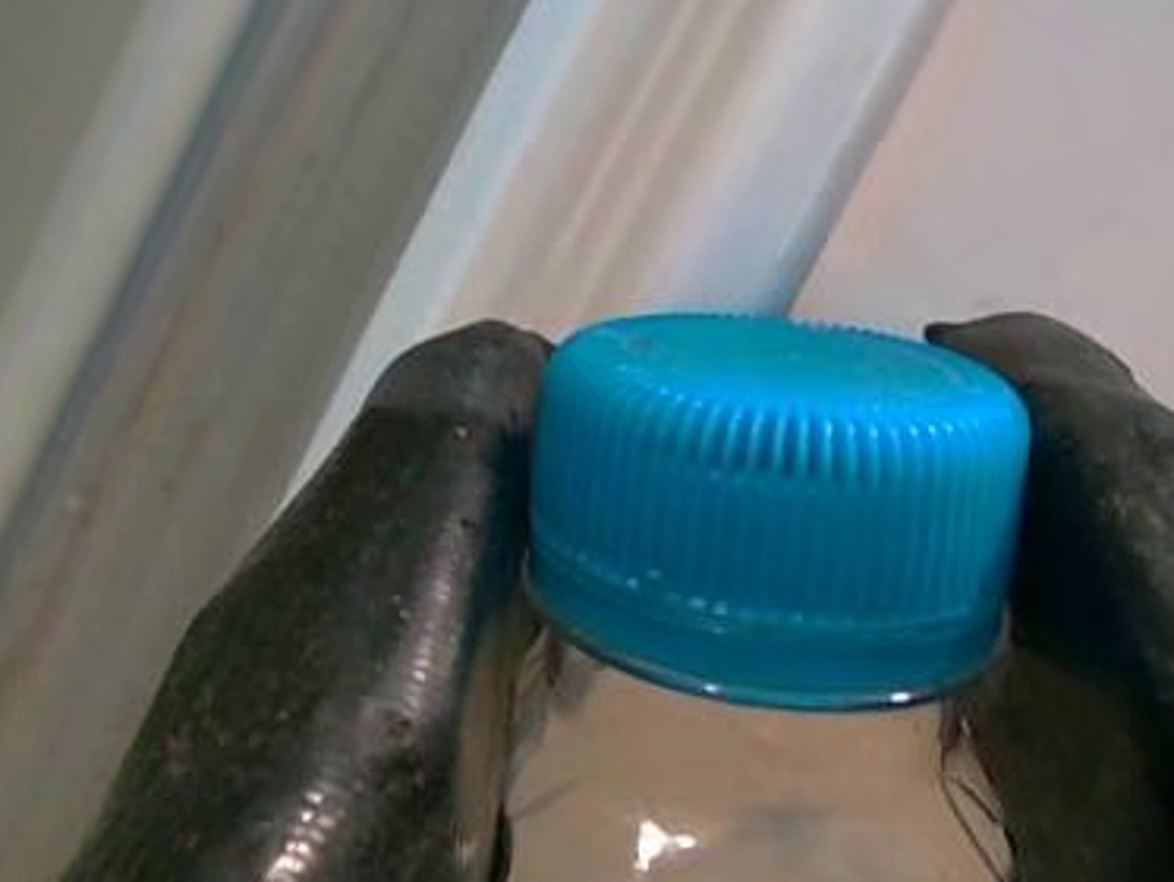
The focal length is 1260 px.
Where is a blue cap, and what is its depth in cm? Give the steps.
Pixel: (775, 505)
Edge pixels: (534, 482), (1015, 542)
Size in pixels = √((1015 − 534)² + (542 − 482)²) = 485 px
Real size ≈ 2.8 cm
Depth = focal length × real size ÷ size in pixels = 1260 × 2.8 ÷ 485 = 7.3 cm
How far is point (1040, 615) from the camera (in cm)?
7.2
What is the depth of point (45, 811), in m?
0.18
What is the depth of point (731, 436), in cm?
6.8
